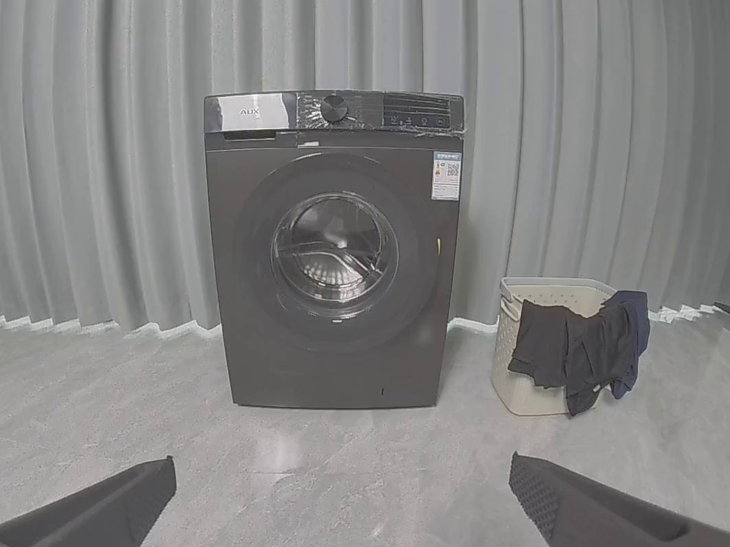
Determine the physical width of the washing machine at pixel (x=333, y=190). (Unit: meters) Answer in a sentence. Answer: From the image, the width of the washing machine at pixel (x=333, y=190) is estimated at 0.59 metres.
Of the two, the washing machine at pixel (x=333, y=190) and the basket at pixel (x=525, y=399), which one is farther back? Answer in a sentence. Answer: Depth comparison of the washing machine at pixel (x=333, y=190) and the basket at pixel (x=525, y=399): the farther is the basket.
